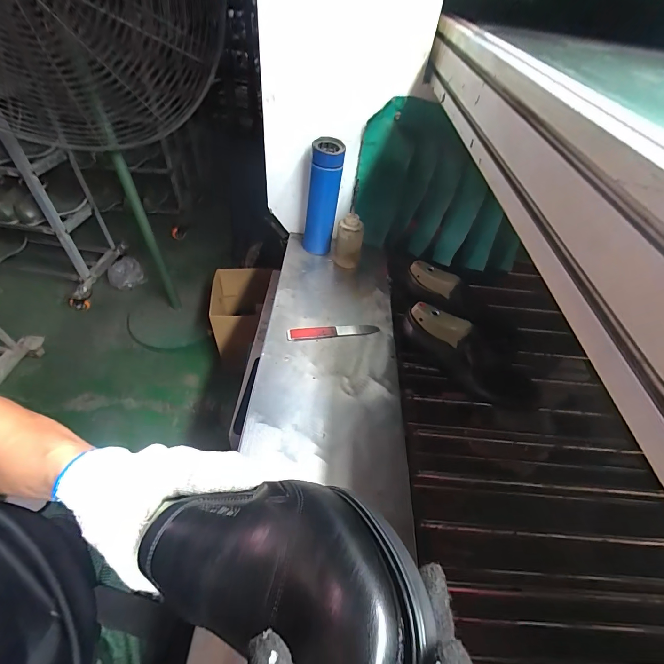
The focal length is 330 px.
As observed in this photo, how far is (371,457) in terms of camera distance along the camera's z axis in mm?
434

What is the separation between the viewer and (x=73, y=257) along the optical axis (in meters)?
1.397

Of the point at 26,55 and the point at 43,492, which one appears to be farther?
the point at 26,55

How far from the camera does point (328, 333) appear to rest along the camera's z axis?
1.942ft

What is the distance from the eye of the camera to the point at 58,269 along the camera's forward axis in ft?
5.045

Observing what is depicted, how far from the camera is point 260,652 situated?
0.465 ft

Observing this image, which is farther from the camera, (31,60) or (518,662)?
(31,60)

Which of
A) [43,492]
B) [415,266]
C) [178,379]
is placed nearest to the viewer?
[43,492]

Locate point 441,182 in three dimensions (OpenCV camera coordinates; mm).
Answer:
(231, -314, 687)

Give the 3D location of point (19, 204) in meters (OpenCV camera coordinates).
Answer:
(-1.168, -0.476, 1.217)

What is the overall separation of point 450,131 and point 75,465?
74.6cm

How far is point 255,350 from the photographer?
26.85 inches

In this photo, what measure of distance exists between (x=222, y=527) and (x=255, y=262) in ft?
4.579

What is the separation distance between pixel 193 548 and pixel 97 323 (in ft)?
5.480

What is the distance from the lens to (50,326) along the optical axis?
153.7 centimetres

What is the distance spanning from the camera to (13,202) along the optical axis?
121.4 centimetres

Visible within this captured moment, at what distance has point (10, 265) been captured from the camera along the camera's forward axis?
1494 mm

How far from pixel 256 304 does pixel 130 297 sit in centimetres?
69.3

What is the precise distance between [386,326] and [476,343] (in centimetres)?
15.9

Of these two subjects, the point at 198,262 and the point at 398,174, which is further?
the point at 198,262

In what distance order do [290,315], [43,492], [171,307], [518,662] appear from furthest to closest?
[171,307], [290,315], [518,662], [43,492]

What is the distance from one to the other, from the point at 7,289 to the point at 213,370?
3.560ft

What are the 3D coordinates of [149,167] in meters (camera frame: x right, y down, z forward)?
(-0.952, -0.861, 1.703)
